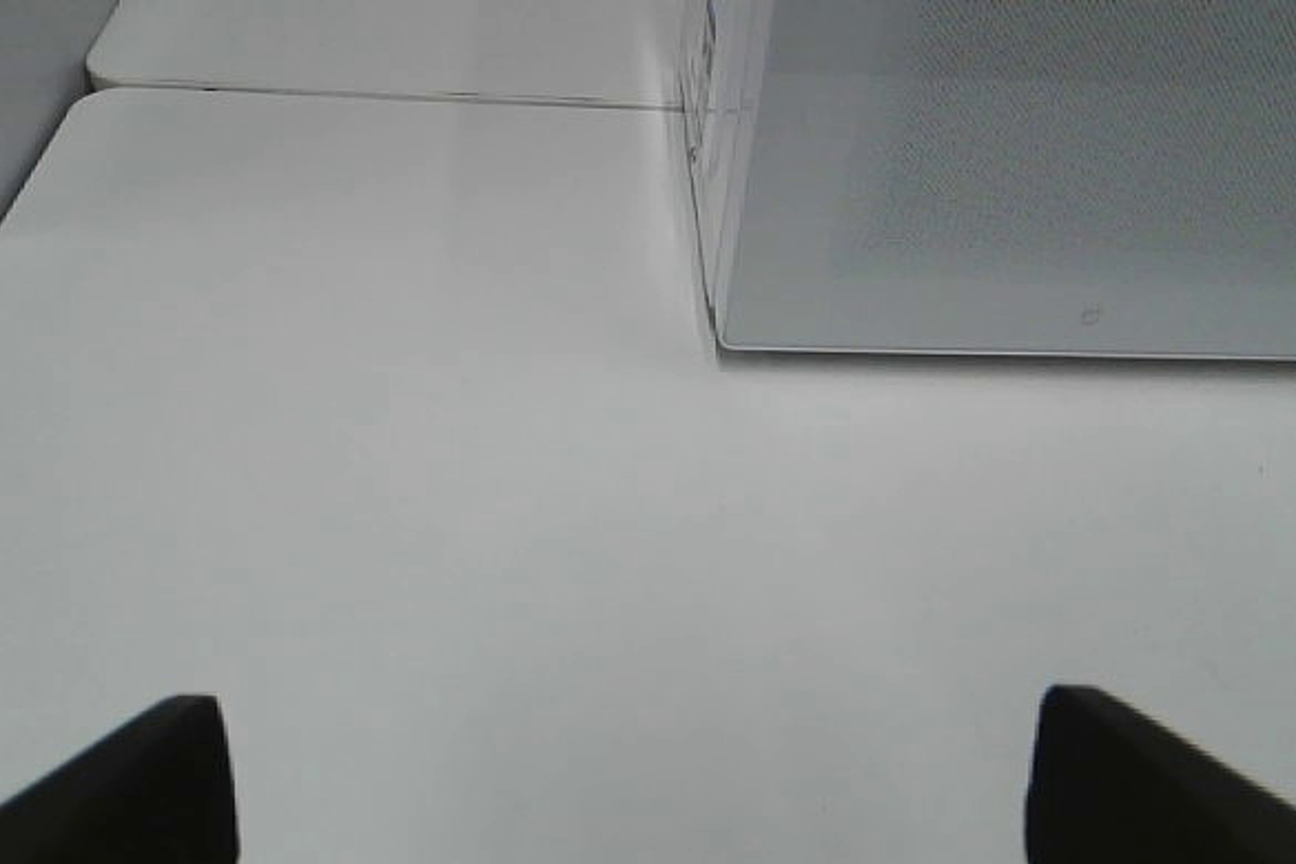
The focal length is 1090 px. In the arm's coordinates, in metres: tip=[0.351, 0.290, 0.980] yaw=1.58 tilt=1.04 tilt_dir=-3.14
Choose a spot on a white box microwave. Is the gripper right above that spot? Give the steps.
White box microwave: at (931, 176)
Spot straight below the gripper: below the image
Error right in the image ~ 0.130 m
Error up in the image ~ 0.329 m
Image right, in the arm's axes = (cos(yaw), sin(yaw)) = (cos(1.58), sin(1.58)) = (-0.009, 1.000)
Image up, in the arm's axes = (-sin(yaw), cos(yaw)) = (-1.000, -0.009)
Move = error right * image right + error up * image up = 0.130 * (-0.009, 1.000) + 0.329 * (-1.000, -0.009) = (-0.330, 0.127) m
Target = tip + move = (0.351, 0.290) + (-0.330, 0.127) = (0.021, 0.417) m
Length of the move = sqrt((-0.330)**2 + 0.127**2) = 0.354 m
Lined up (within 0.02 m)? 0.354 >= 0.02, so no
